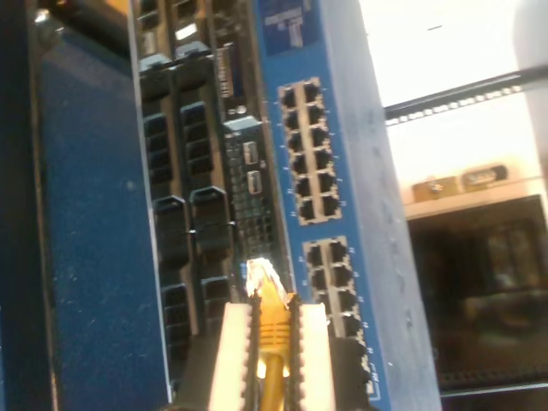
[request] Looking at this photo, what's the depth of the blue rack-mounted network switch at (343, 170) (m)? No need to be exact.
[reply] About 0.31 meters
[request] Let me know the depth of pixel (5, 119). Answer in m. No need to be exact.
[reply] About 0.39 meters
[request] Tell me by how much pixel (81, 248) is farther from the camera than pixel (345, 175). Answer in m. No need to be exact.
[reply] About 0.16 meters
[request] How far into the scene is pixel (374, 279), counting from the camera (m)? No need to be exact.
[reply] About 0.30 meters
[request] distance from camera to pixel (91, 120) (m)? No need to be exact.
[reply] About 0.50 meters
[request] Depth estimate for pixel (359, 229), please. Answer in m. No need to be exact.
[reply] About 0.30 meters
[request] what depth is pixel (374, 181) at
Answer in m. No need to be exact.
[reply] About 0.38 meters
